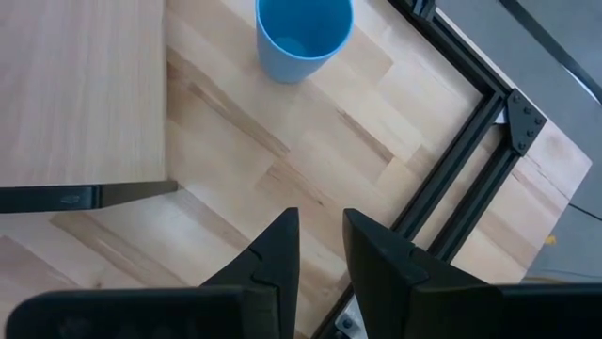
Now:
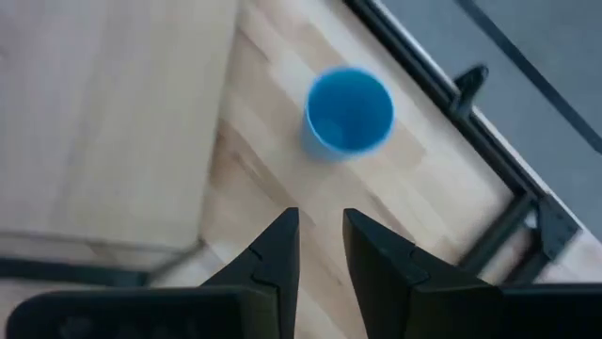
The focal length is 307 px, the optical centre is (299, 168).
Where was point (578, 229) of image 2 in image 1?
[544, 120]
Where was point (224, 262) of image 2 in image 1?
[201, 199]
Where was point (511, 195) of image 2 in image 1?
[479, 96]
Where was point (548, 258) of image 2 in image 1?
[518, 152]
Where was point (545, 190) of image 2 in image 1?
[511, 86]
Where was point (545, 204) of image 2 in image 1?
[512, 100]
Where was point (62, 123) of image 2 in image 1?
out of view
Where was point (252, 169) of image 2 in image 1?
[214, 100]
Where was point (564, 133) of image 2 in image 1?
[529, 47]
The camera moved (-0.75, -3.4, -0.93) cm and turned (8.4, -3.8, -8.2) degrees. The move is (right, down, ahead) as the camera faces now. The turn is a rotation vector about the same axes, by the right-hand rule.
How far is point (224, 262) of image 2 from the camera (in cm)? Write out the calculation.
In image 1: (201, 199)
Lens distortion: small
Without the rotation = (201, 199) rotated by (-8.4, 3.8, 8.2) degrees = (214, 231)
Disparity in y = 231 − 262 = -31 px
Pixels from centre = 231 − 168 = 63 px
Depth = (focal length × move down − pixels from centre × move ahead) / disparity = (307 × (-3.4) − 63 × (-0.93)) / (-31) = (-1043.8 − (-58.59)) / (-31) = -985.21 / (-31) = 31.8 cm
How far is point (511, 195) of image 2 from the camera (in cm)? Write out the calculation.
In image 1: (479, 96)
Lens distortion: small
Without the rotation = (479, 96) rotated by (-8.4, 3.8, 8.2) degrees = (510, 168)
Disparity in y = 168 − 195 = -27 px
Pixels from centre = 168 − 168 = 0 px
Depth = (focal length × move down − pixels from centre × move ahead) / disparity = (307 × (-3.4) − 0 × (-0.93)) / (-27) = (-1043.8 − 0) / (-27) = -1043.8 / (-27) = 38.7 cm
